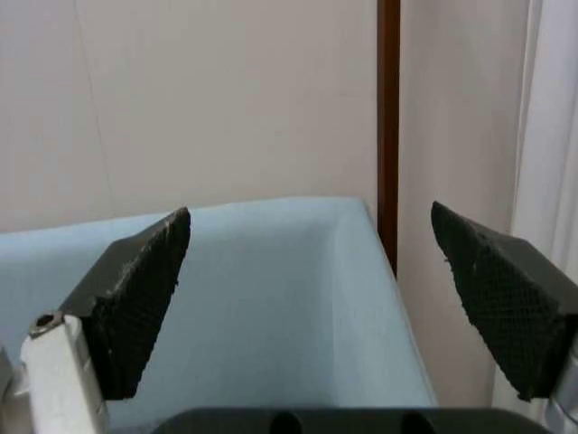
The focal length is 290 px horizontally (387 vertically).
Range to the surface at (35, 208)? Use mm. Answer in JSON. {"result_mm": 792}
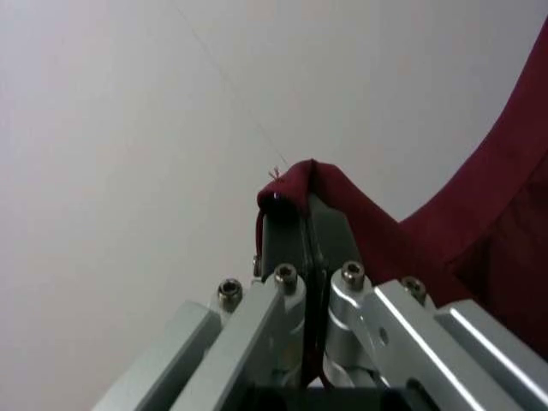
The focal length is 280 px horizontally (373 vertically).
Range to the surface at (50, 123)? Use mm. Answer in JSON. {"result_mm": 693}
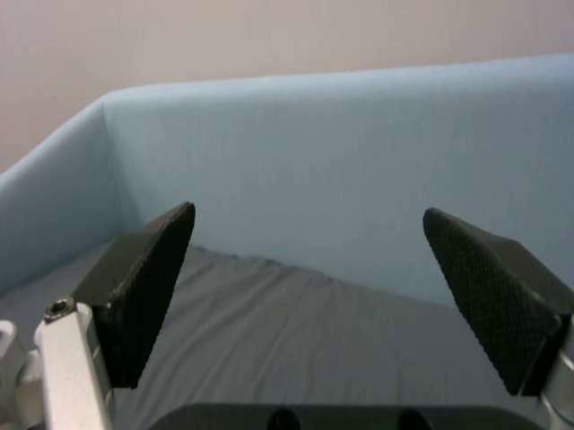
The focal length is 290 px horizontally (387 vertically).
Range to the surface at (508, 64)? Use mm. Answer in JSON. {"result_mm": 526}
